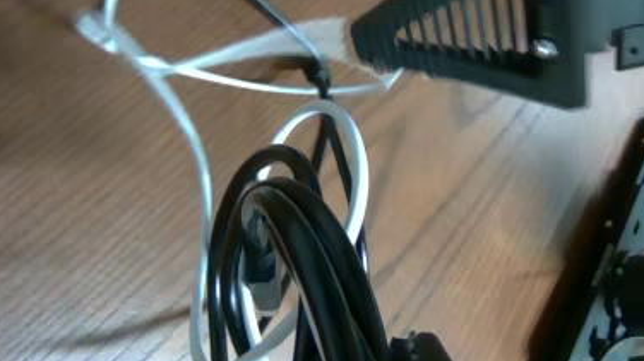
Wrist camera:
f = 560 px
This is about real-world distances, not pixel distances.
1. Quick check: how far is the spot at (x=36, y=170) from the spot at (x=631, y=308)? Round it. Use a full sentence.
The straight-line distance between the spot at (x=36, y=170) and the spot at (x=631, y=308) is 39 cm.
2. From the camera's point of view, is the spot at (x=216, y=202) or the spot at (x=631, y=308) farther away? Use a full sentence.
Between the spot at (x=631, y=308) and the spot at (x=216, y=202), the greater distance from the camera belongs to the spot at (x=631, y=308).
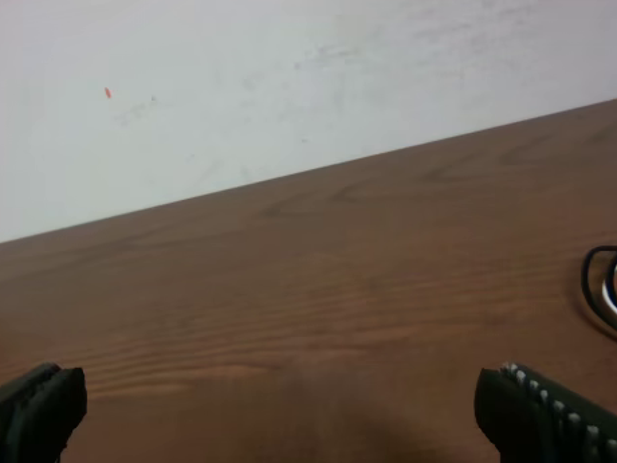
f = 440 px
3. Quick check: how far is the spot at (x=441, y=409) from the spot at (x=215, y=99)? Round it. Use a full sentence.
The straight-line distance between the spot at (x=441, y=409) and the spot at (x=215, y=99) is 44 cm.
